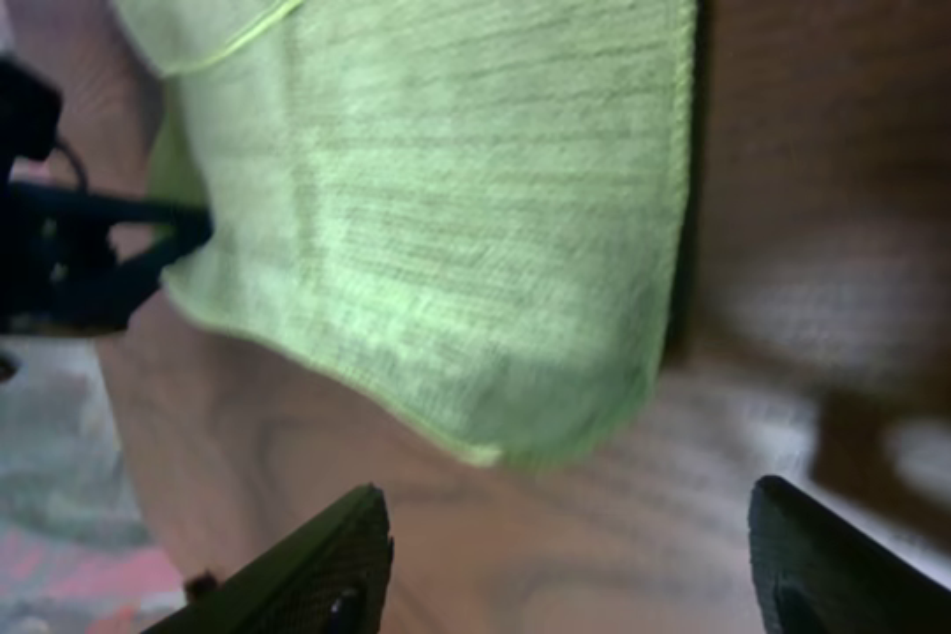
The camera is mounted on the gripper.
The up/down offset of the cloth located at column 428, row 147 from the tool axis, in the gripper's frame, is 0.049 m up.
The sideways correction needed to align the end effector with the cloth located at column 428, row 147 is 0.035 m to the left.
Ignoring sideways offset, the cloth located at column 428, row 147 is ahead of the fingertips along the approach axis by 0.083 m.
